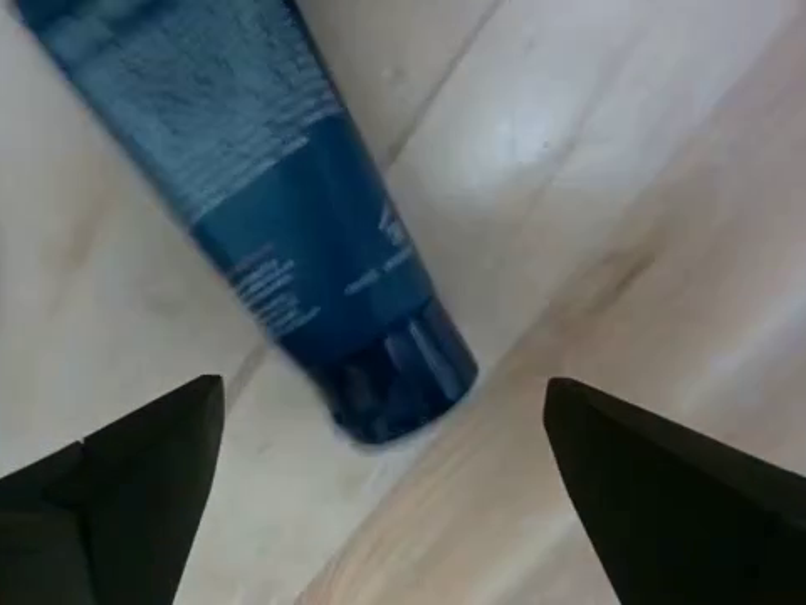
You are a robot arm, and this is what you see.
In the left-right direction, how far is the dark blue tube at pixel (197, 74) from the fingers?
Left by 3.1 centimeters.
